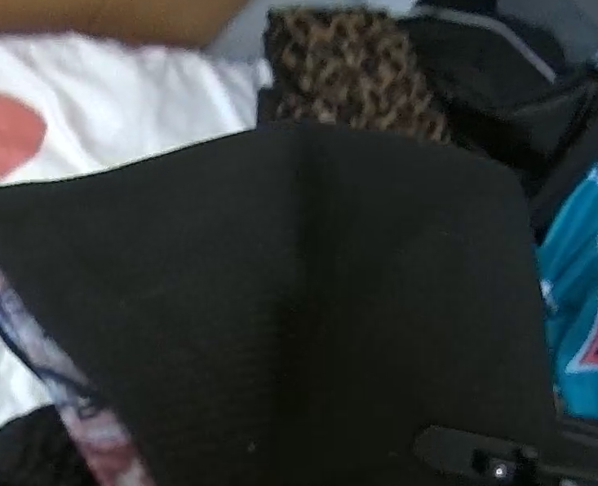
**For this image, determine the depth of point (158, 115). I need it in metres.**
0.460 metres

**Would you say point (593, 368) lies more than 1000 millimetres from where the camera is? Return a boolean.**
False

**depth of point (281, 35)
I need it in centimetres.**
48.5 centimetres

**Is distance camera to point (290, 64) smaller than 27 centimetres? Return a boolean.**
False

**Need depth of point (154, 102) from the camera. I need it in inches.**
18.1 inches

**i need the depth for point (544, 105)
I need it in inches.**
22.4 inches

